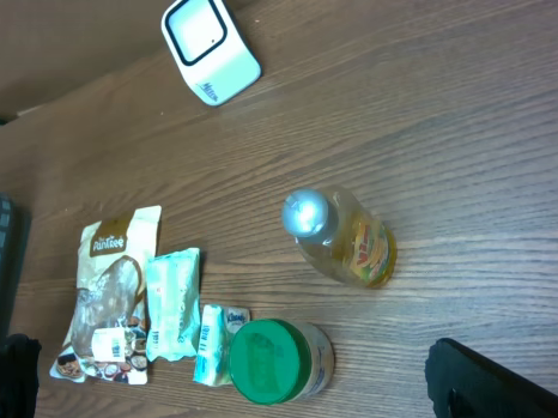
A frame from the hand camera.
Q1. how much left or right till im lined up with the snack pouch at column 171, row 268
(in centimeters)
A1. Left by 8.5 centimeters

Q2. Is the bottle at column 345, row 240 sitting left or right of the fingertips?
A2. Right

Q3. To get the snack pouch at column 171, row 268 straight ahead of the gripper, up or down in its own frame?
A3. Down

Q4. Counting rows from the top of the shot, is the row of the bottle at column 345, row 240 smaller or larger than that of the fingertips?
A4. Smaller

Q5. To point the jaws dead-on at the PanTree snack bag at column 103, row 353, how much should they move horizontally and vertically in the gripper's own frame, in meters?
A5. Left by 0.173 meters, down by 0.284 meters

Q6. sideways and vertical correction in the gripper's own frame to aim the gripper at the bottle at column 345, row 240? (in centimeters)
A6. Right by 6.7 centimeters, down by 5.2 centimeters

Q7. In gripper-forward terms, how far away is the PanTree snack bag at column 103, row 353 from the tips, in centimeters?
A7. 28.9 centimeters

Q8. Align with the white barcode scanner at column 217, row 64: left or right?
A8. Left

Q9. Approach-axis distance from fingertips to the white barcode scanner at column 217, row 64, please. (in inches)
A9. 17.2 inches

